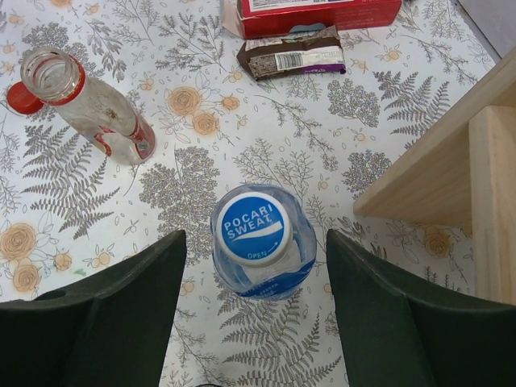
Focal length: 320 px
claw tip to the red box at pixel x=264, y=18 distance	310 mm
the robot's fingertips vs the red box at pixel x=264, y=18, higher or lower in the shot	lower
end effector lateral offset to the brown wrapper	right by 17 mm
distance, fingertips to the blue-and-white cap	28 mm
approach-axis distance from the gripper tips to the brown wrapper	279 mm
